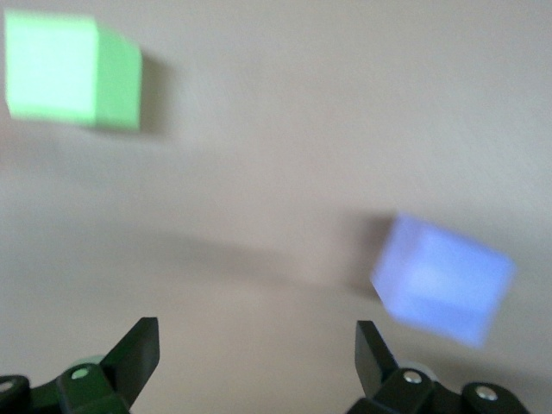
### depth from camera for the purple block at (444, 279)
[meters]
That's 0.209 meters.

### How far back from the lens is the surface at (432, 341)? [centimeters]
The camera is 27.8 centimeters from the surface at (432, 341).

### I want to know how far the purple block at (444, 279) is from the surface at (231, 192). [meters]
I'd say 0.167 meters.

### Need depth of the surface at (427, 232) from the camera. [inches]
That's 8.1 inches.

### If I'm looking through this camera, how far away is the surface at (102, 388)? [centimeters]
9.5 centimeters or so.

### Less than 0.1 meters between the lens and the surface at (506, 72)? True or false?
False

